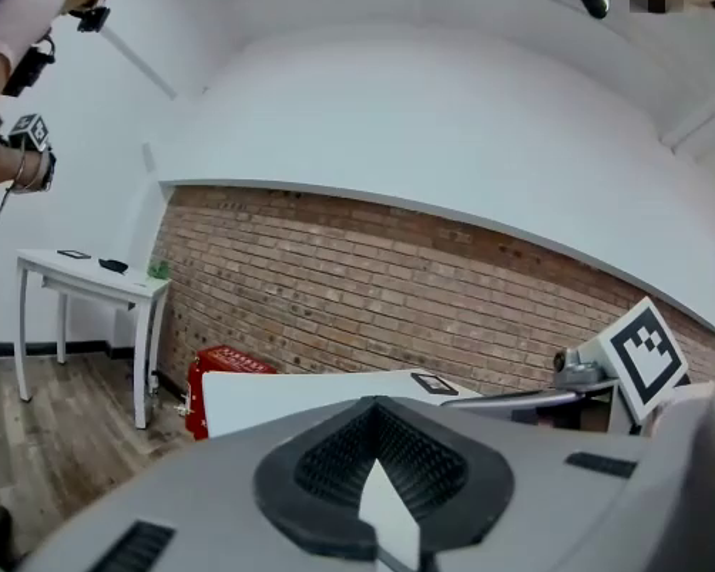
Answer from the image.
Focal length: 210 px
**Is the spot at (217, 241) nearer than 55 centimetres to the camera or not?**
no

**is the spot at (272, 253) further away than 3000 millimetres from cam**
no

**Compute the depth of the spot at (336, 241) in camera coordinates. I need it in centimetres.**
Roughly 104.0 centimetres.

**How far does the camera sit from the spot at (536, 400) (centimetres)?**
It's about 11.2 centimetres away.

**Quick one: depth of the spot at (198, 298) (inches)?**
It's roughly 46.4 inches from the lens.

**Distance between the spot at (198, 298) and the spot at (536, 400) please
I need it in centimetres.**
Straight line: 154.1 centimetres.

